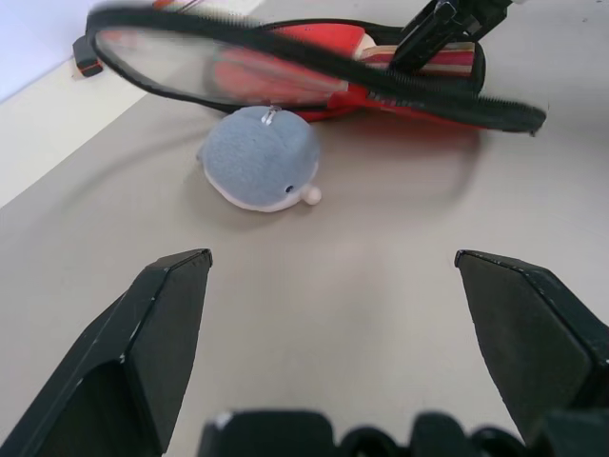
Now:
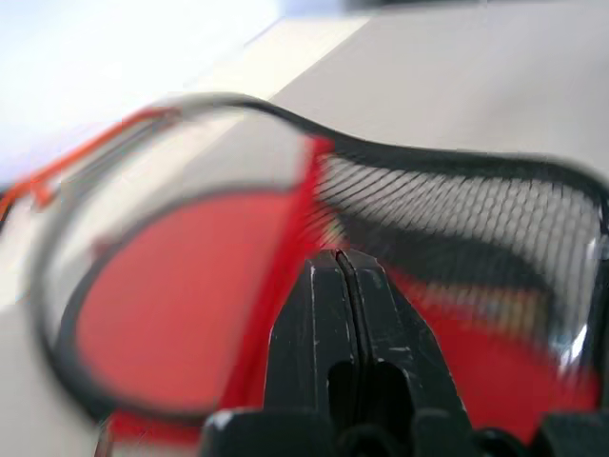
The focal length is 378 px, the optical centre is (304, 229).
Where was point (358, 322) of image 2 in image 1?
on the gripper
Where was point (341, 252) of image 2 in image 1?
on the gripper
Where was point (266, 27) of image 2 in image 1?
out of view
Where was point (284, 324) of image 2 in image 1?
on the gripper
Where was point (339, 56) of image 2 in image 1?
out of view
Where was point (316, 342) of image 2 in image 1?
on the gripper
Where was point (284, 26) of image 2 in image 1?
out of view
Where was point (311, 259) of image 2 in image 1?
on the gripper
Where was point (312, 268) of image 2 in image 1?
on the gripper
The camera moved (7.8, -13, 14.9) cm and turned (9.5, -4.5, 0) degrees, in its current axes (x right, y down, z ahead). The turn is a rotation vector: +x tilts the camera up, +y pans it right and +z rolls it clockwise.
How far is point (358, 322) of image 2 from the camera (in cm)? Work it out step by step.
Same point in image 1: it moves with the camera, so can't triangulate
Depth ~ 6.6 cm
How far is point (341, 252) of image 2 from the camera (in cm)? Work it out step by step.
Same point in image 1: it moves with the camera, so can't triangulate
Depth ~ 9.1 cm
